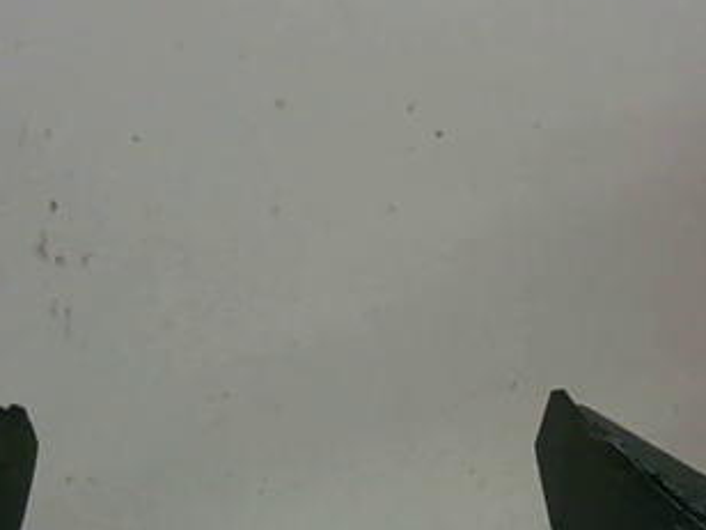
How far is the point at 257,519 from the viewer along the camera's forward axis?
0.470m

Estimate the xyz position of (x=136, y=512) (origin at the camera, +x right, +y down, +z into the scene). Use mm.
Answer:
(-115, 131, 462)

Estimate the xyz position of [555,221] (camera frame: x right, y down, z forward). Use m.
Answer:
(0.132, -0.028, 0.591)

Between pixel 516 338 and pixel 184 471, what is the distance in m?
0.213

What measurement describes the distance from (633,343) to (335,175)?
8.46 inches

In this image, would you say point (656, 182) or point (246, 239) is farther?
point (656, 182)

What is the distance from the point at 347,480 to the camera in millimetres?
488

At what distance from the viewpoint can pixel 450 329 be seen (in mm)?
542

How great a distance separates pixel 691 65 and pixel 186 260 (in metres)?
0.404

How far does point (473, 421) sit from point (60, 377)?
0.236 m

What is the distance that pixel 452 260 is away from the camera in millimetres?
565

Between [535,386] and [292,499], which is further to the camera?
[535,386]

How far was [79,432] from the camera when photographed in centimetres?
47.8

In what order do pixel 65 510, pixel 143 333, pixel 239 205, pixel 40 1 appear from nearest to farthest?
pixel 65 510 → pixel 143 333 → pixel 239 205 → pixel 40 1

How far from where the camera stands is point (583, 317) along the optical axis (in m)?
0.559

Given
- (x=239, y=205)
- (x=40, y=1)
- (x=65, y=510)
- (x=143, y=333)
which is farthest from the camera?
(x=40, y=1)

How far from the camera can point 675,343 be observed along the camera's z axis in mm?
561

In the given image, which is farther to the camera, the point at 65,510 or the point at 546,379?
the point at 546,379

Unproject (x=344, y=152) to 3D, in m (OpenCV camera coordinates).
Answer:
(-0.006, -0.073, 0.592)

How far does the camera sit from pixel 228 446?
1.598 feet

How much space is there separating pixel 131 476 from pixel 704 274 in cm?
38.3

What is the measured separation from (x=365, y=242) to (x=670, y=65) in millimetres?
285

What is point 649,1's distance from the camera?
0.702 m
